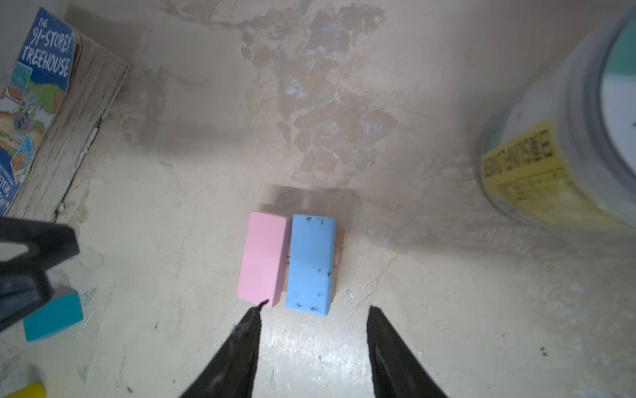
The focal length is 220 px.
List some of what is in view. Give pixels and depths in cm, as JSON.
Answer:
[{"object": "blue block", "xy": [311, 264], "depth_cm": 15.0}]

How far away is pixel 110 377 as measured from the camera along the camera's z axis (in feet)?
0.732

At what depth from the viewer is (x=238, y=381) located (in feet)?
0.226

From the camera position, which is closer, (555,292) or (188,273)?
(555,292)

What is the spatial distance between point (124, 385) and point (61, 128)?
0.803 ft

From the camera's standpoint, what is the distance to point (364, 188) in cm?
17.4

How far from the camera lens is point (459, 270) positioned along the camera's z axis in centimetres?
15.5

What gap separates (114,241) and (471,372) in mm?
332

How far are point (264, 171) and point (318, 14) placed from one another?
13.5 cm

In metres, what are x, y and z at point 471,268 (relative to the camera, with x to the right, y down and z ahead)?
(0.107, 0.046, 0.153)

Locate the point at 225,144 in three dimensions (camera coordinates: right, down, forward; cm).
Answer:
(-8.3, -4.5, 20.7)

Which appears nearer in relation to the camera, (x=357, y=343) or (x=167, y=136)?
(x=357, y=343)

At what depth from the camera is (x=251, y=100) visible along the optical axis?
204mm

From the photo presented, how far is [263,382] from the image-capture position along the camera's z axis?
18.4cm

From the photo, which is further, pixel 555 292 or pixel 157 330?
pixel 157 330

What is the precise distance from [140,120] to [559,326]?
0.381 m

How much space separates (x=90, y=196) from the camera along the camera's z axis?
24.6 centimetres

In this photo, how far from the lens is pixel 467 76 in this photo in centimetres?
16.1
